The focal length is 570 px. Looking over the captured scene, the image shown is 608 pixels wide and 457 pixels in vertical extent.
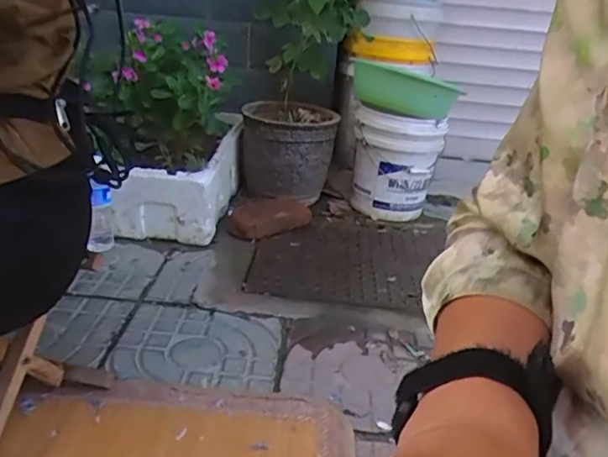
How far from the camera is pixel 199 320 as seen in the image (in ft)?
3.668

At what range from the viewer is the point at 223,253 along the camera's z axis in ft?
4.545

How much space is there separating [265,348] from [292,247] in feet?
1.401

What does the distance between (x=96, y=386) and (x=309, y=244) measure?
2.282 feet

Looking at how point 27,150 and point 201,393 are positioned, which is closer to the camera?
point 27,150

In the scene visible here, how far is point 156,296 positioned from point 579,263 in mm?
1034

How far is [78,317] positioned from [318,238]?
65.6 cm

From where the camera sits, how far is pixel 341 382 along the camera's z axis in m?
0.985

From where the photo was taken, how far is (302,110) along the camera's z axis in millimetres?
1685

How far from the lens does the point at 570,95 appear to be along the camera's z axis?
0.251 m

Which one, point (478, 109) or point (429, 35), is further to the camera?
point (478, 109)

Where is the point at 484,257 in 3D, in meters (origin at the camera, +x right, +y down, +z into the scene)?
(0.098, 0.016, 0.309)

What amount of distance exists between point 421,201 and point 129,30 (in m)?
0.916

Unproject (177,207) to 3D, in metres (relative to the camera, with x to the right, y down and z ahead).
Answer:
(-0.306, -0.052, 1.374)

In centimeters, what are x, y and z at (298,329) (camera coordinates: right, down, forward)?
(-1.1, 19.9, 111.8)

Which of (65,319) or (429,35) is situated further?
(429,35)

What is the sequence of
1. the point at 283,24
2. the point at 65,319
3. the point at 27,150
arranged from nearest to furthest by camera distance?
the point at 27,150 < the point at 65,319 < the point at 283,24

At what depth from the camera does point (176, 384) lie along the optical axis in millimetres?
928

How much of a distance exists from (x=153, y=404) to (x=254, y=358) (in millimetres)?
201

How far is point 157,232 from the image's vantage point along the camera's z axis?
1401mm

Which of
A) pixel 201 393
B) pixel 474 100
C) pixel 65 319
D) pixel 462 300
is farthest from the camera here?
pixel 474 100

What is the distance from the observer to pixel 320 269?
4.432ft

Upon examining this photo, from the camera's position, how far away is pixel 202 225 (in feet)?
4.609
